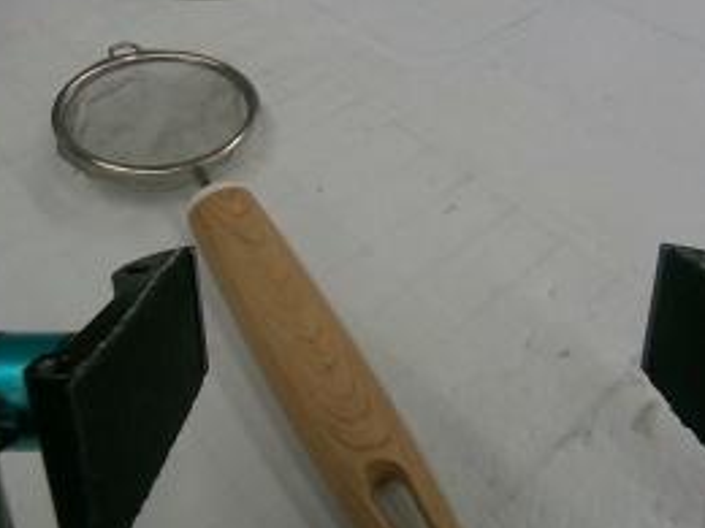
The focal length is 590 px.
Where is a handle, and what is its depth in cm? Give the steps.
Location: (313, 366)
Endpoints: (288, 417), (370, 368)
Apparent size = sqrt((370 - 288)^2 + (417 - 368)^2) = 96 px
Real size ≈ 2.2 cm
Distance = focal length * real size / apparent size = 590 * 2.2 / 96 = 13.5 cm
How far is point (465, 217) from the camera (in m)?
0.19
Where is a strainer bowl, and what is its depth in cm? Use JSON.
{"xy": [155, 109], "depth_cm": 22.7}
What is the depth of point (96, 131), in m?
0.22
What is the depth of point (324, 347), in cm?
14.2
